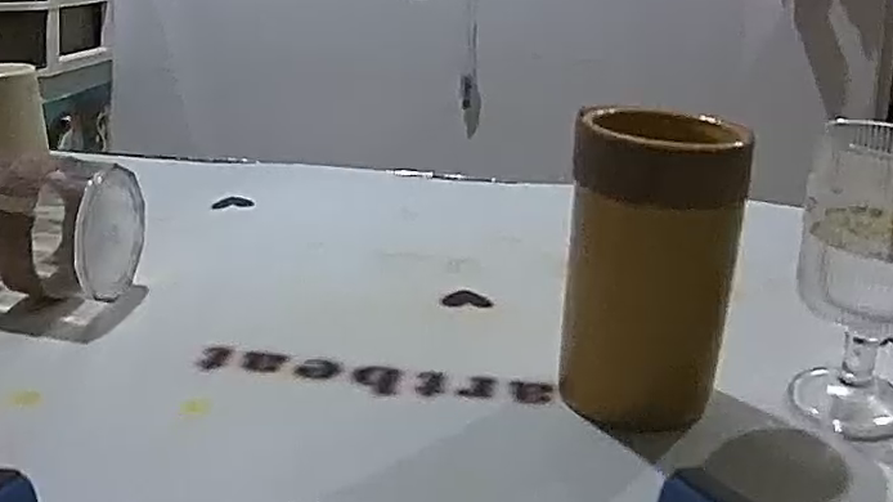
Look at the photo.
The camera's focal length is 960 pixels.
To put the tan cup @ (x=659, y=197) at the image centre by turning the camera, should the camera turn right or left? Right.
Which direction of camera yaw, right or left, would bring the tan cup closer to the middle of the image? Right.
